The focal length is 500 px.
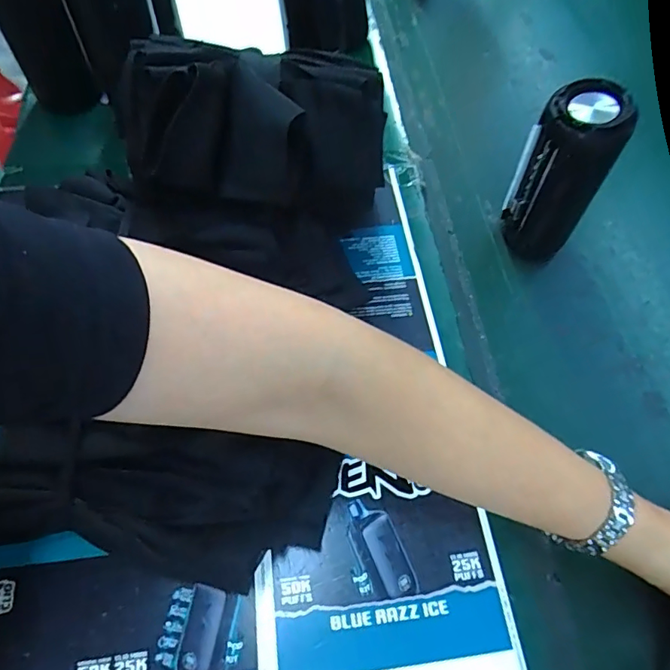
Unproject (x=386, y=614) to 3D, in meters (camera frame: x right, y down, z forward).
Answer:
(0.032, 0.172, 0.306)

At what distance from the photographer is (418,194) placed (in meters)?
0.477

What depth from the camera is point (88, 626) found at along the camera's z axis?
0.296 meters

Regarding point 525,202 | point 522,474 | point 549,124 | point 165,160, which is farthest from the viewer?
point 525,202

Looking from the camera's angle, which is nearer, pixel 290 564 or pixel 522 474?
pixel 522 474

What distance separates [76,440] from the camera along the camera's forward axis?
0.976ft

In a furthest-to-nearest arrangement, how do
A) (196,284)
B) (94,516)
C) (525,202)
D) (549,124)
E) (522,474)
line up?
1. (525,202)
2. (549,124)
3. (94,516)
4. (522,474)
5. (196,284)

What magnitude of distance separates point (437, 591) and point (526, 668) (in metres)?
0.064

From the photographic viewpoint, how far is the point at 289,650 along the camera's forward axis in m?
0.296

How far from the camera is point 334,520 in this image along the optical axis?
33.5 cm

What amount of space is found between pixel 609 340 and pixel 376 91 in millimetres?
281

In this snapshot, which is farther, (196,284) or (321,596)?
(321,596)

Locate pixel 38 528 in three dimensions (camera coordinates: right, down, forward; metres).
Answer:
(-0.174, 0.113, 0.291)

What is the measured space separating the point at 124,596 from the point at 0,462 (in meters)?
0.110

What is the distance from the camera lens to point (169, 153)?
32.2 centimetres

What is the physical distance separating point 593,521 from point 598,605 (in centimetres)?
9.9

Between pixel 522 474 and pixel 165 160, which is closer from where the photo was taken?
pixel 522 474

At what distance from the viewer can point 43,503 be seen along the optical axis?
0.952 feet

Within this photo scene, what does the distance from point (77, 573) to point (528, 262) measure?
42.6 centimetres

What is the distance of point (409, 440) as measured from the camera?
0.849 ft

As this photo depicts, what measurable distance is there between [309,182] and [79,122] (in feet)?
1.027

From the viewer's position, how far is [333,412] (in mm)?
244

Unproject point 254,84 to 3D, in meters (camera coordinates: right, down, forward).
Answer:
(-0.052, -0.161, 0.321)
